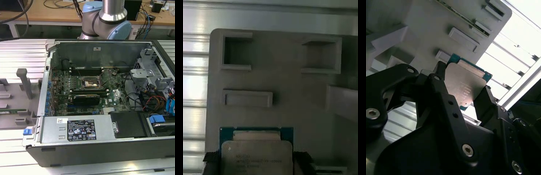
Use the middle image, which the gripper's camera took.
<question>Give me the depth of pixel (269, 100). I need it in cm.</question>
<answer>Close to 28.1 centimetres.</answer>
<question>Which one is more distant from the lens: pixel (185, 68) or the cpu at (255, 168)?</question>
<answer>I'd go with pixel (185, 68).</answer>
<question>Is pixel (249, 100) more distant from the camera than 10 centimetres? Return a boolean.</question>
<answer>true</answer>
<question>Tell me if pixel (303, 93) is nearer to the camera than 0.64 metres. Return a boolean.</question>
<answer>true</answer>
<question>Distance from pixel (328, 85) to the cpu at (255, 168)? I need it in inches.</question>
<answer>It's about 7.1 inches.</answer>
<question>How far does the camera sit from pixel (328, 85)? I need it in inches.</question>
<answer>The camera is 11.8 inches from pixel (328, 85).</answer>
